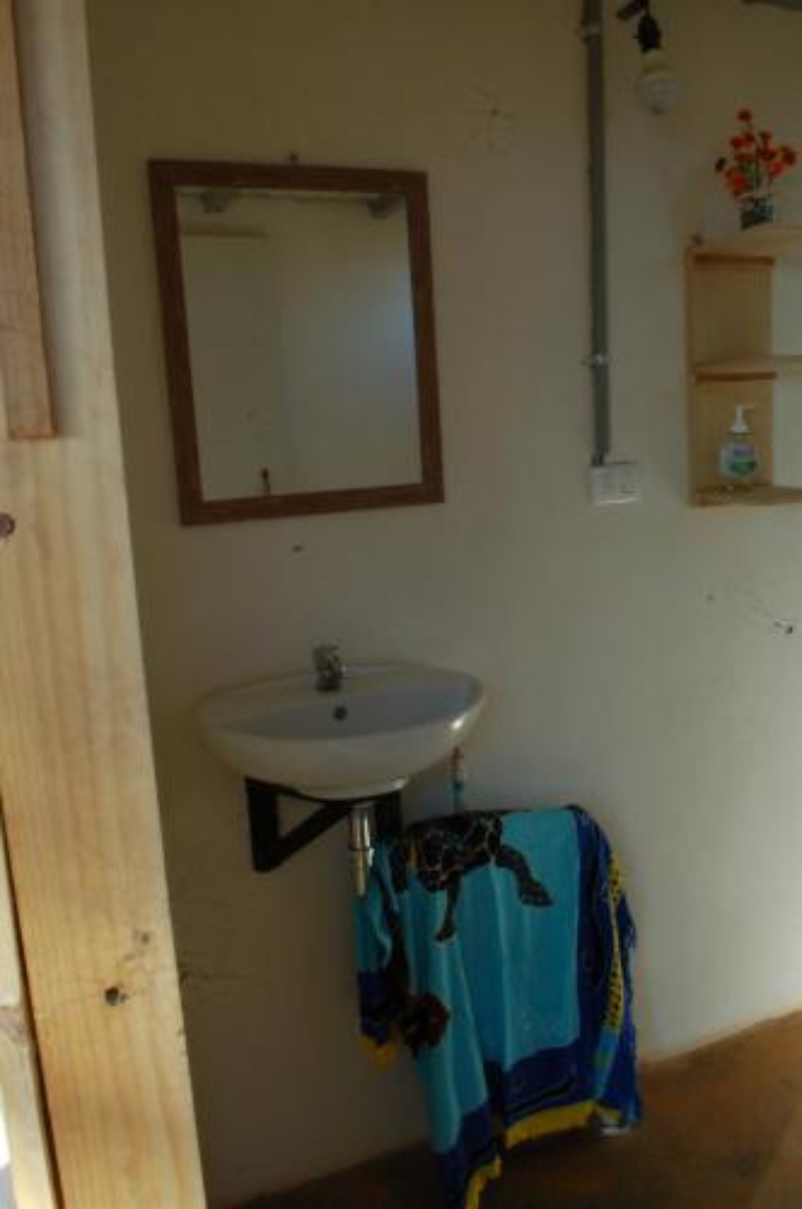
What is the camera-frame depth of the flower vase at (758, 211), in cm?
173.6
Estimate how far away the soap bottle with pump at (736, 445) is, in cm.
188.3
